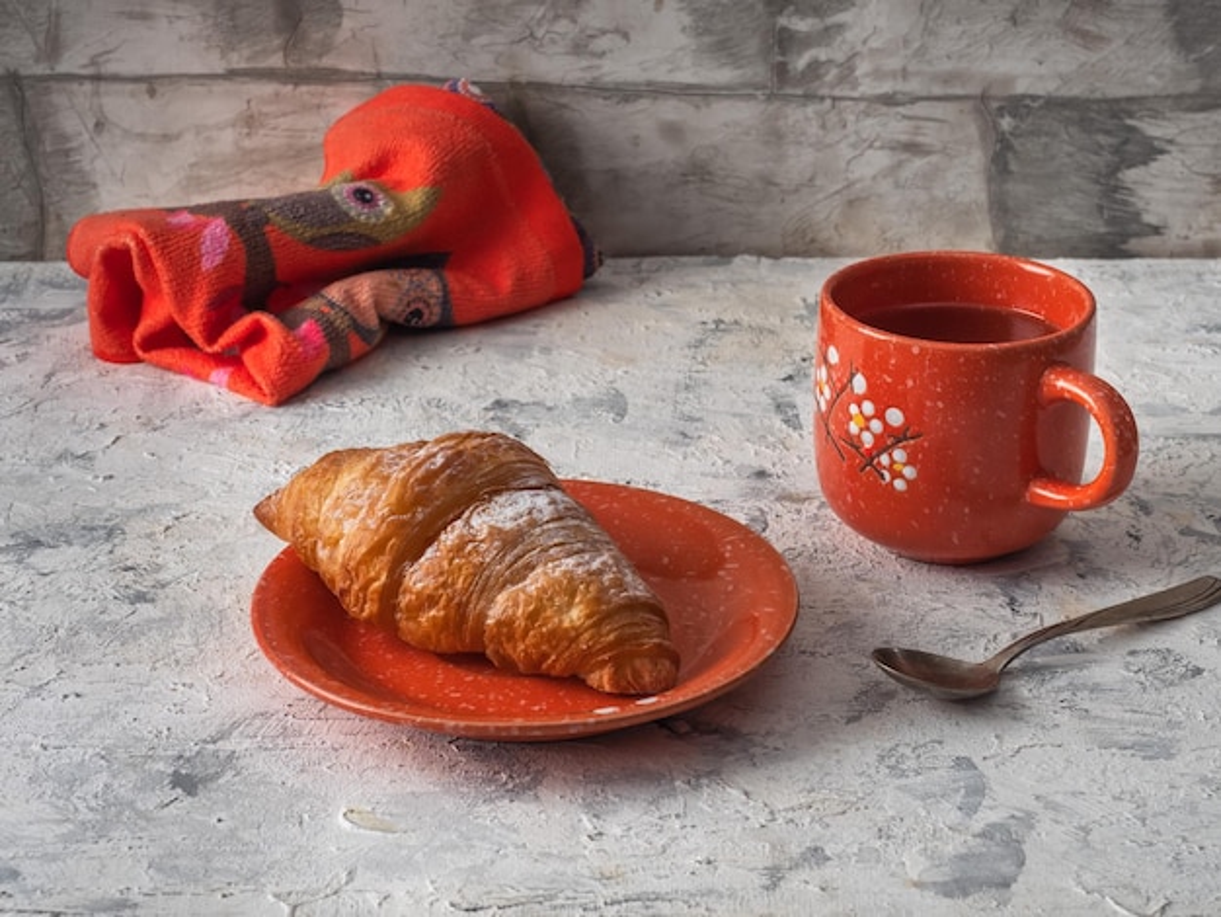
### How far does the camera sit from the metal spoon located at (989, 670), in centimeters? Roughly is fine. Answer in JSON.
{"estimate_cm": 80}

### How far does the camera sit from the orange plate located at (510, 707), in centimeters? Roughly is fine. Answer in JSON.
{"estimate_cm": 77}

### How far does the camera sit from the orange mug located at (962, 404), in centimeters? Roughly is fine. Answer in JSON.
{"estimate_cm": 82}

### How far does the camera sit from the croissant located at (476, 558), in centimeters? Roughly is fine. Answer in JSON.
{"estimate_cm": 78}

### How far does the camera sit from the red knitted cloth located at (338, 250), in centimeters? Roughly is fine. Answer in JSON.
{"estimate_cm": 110}

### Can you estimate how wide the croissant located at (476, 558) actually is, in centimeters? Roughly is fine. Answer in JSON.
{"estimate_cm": 7}

